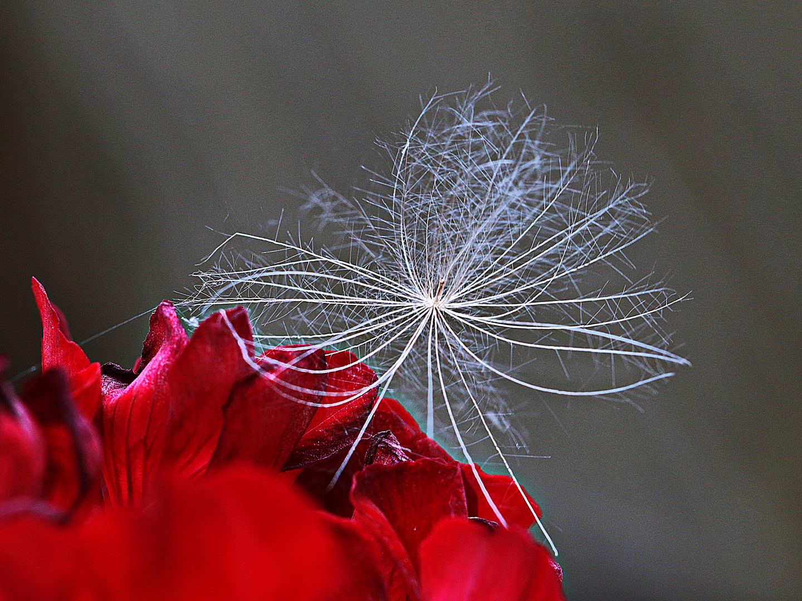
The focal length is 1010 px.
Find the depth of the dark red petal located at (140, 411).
around 53 mm
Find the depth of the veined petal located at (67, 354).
around 56 mm
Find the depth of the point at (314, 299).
around 76 mm
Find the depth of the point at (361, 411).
around 58 mm
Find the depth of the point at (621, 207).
around 80 mm
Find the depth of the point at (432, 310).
around 71 mm
